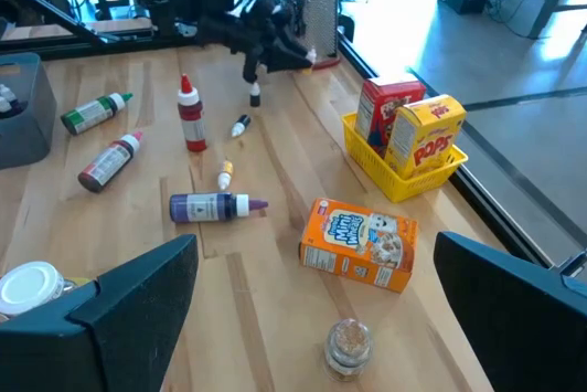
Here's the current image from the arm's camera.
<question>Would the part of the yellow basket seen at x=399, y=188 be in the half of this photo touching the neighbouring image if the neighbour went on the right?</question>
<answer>yes</answer>
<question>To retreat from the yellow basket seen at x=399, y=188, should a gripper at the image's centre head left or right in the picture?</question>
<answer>left</answer>
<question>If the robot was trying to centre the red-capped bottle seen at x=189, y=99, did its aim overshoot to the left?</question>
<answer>no</answer>
